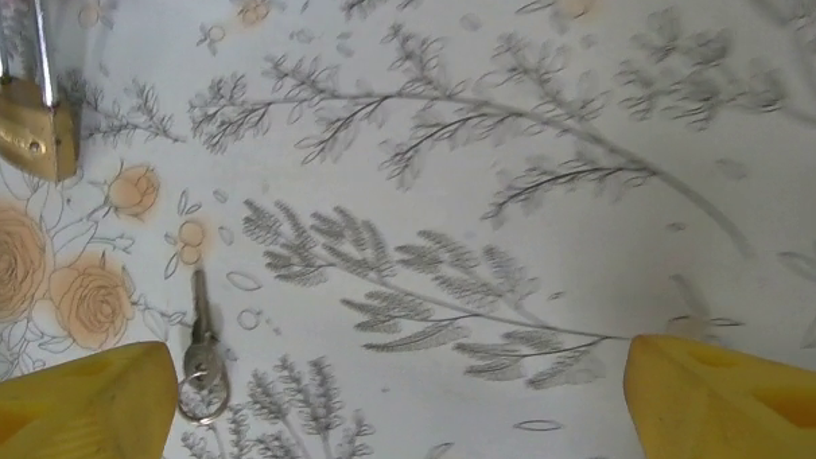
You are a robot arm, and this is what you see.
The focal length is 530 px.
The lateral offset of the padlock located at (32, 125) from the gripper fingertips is 4 inches left.
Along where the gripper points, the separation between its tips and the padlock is 3 inches.
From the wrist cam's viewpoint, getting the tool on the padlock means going up.
